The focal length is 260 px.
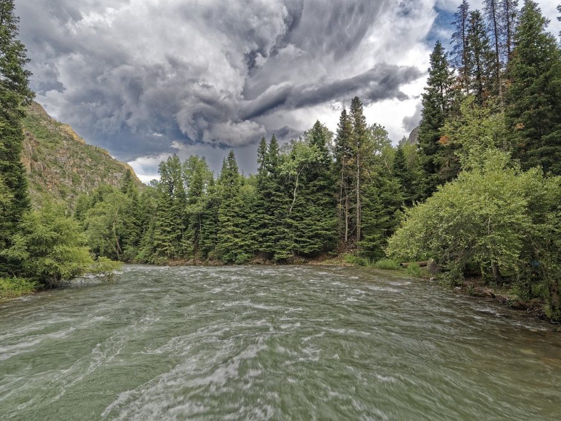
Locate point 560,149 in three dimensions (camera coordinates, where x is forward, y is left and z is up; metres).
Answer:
(16.06, -17.41, 3.82)

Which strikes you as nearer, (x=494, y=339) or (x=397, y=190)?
(x=494, y=339)

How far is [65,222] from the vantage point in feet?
59.3

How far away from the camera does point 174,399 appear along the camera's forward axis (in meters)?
5.54

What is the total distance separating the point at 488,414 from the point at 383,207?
104 feet

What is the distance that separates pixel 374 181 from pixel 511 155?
58.1 ft

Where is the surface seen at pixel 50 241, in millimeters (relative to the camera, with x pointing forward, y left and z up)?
(17714, 15936, -2112)

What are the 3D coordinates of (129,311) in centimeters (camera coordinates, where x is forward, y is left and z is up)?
(1250, 739, -493)

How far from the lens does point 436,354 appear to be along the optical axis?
7.75 metres

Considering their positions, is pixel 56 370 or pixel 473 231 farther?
pixel 473 231

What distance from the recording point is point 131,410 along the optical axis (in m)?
5.15

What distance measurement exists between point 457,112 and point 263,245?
30.7 m

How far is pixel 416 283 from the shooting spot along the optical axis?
2004 cm

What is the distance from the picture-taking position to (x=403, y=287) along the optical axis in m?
18.4

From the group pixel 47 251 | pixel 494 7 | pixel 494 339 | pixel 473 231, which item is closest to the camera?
pixel 494 339

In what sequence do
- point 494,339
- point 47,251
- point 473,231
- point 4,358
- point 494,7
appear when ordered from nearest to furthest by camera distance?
point 4,358 < point 494,339 < point 473,231 < point 47,251 < point 494,7

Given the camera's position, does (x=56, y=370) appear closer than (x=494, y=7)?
Yes

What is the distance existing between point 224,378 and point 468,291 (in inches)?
677

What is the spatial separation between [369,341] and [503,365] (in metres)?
3.47

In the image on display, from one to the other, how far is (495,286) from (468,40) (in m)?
31.5

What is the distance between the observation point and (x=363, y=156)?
38356 mm

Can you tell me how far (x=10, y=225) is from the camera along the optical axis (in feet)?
55.8

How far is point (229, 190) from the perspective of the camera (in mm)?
46130
